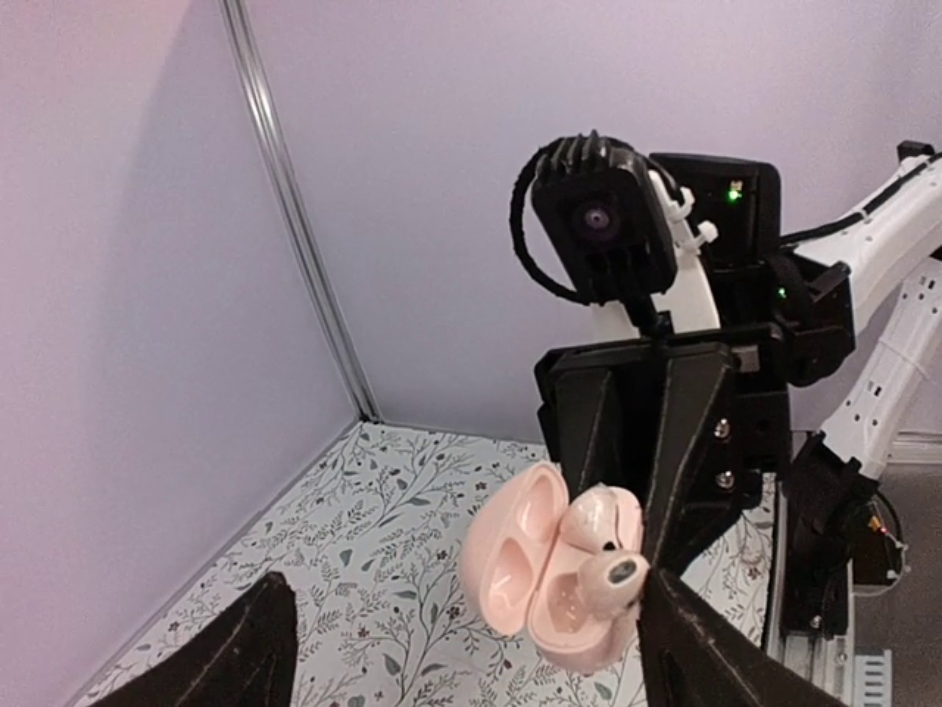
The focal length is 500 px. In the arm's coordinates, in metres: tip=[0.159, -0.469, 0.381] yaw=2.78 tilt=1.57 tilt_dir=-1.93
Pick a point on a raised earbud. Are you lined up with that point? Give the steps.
Raised earbud: at (614, 569)
Where the gripper would land if it went straight down: (479, 629)
Offset right in the picture ≈ 0.032 m
Offset up in the picture ≈ 0.007 m
Picture right, in the arm's axes = (cos(yaw), sin(yaw)) = (cos(2.78), sin(2.78)) = (-0.935, 0.354)
Picture up, in the arm's axes = (-sin(yaw), cos(yaw)) = (-0.354, -0.935)
Move = offset right · picture right + offset up · picture up = 0.032 · (-0.935, 0.354) + 0.007 · (-0.354, -0.935) = (-0.032, 0.005) m
Target = tip + move = (0.159, -0.469) + (-0.032, 0.005) = (0.127, -0.464) m
Distance to move = √((-0.032)² + 0.005²) = 0.032 m
Lined up (within 0.02 m)? 0.032 ≥ 0.02, so no
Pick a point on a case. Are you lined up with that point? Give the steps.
Case: at (567, 626)
Where the gripper would land if it went straight down: (479, 629)
Offset right in the picture ≈ 0.019 m
Offset up in the picture ≈ 0.001 m
Picture right, in the arm's axes = (cos(yaw), sin(yaw)) = (cos(2.78), sin(2.78)) = (-0.935, 0.354)
Picture up, in the arm's axes = (-sin(yaw), cos(yaw)) = (-0.354, -0.935)
Move = offset right · picture right + offset up · picture up = 0.019 · (-0.935, 0.354) + 0.001 · (-0.354, -0.935) = (-0.018, 0.006) m
Target = tip + move = (0.159, -0.469) + (-0.018, 0.006) = (0.141, -0.463) m
Distance to move = √((-0.018)² + 0.006²) = 0.019 m
Lined up (within 0.02 m)? 0.019 < 0.02, so yes
